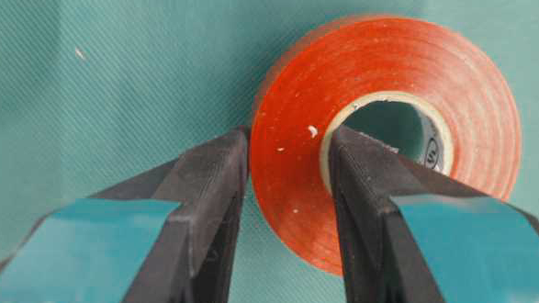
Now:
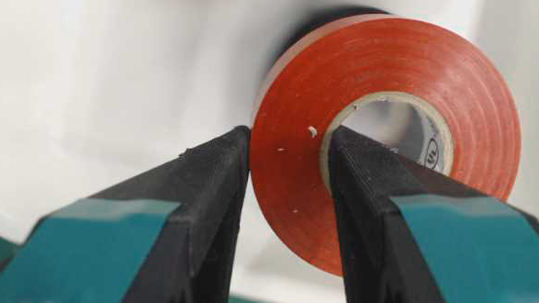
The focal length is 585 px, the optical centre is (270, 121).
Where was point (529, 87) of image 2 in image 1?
out of view
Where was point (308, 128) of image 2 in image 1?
moved
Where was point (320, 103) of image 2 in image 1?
moved
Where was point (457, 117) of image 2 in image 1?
moved
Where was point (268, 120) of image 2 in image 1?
moved
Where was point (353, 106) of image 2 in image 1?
moved
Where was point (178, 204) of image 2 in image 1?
on the gripper
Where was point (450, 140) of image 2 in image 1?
moved
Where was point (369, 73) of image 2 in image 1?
moved
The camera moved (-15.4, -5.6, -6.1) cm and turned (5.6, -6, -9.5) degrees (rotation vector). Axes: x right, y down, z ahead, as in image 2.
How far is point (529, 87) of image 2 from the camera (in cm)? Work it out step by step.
Match in image 1: out of view, so can't triangulate
Depth ≈ 21.9 cm
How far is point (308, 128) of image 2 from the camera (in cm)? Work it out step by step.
Match in image 1: it moved, so can't triangulate
Depth ≈ 14.6 cm
